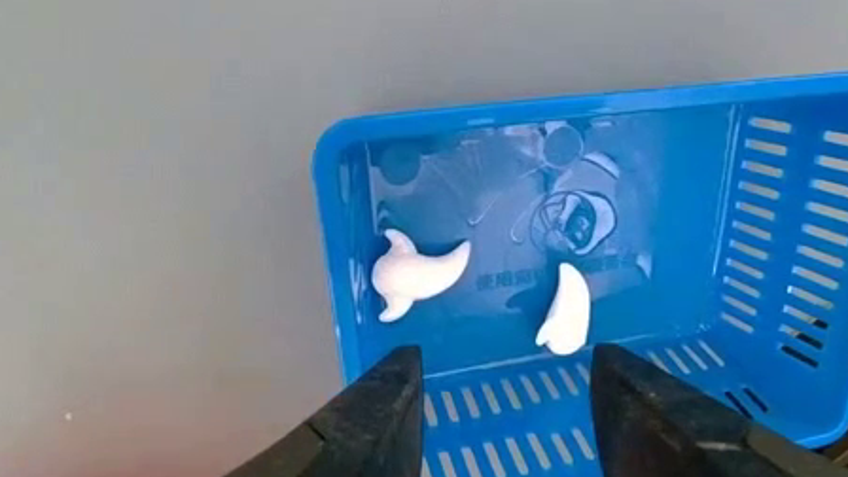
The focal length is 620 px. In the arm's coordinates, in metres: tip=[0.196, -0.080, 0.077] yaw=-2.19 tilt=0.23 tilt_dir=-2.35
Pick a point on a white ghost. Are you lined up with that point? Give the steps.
White ghost: at (411, 277)
Spot straight below the gripper: (415, 232)
Offset right in the picture ~ -0.002 m
Offset up in the picture ~ -0.013 m
Picture right, in the arm's axes = (cos(yaw), sin(yaw)) = (cos(-2.19), sin(-2.19)) = (-0.580, -0.814)
Picture up, in the arm's axes = (-sin(yaw), cos(yaw)) = (0.814, -0.580)
Move = offset right * picture right + offset up * picture up = -0.002 * (-0.580, -0.814) + (-0.013) * (0.814, -0.580) = (-0.009, 0.009) m
New position = tip + move = (0.196, -0.080) + (-0.009, 0.009) = (0.187, -0.071) m
Distance to move = sqrt((-0.009)**2 + 0.009**2) = 0.013 m
Lined up (within 0.02 m)? 0.013 < 0.02, so yes
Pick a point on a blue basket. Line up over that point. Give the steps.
Blue basket: at (720, 194)
Spot straight below the gripper: (415, 232)
Offset right in the picture ~ 0.106 m
Offset up in the picture ~ 0.006 m
Picture right, in the arm's axes = (cos(yaw), sin(yaw)) = (cos(-2.19), sin(-2.19)) = (-0.580, -0.814)
Picture up, in the arm's axes = (-sin(yaw), cos(yaw)) = (0.814, -0.580)
Move = offset right * picture right + offset up * picture up = 0.106 * (-0.580, -0.814) + 0.006 * (0.814, -0.580) = (-0.057, -0.090) m
New position = tip + move = (0.196, -0.080) + (-0.057, -0.090) = (0.139, -0.170) m
Distance to move = sqrt((-0.057)**2 + (-0.090)**2) = 0.107 m
Lined up already (within 0.02 m)? 0.107 >= 0.02, so no
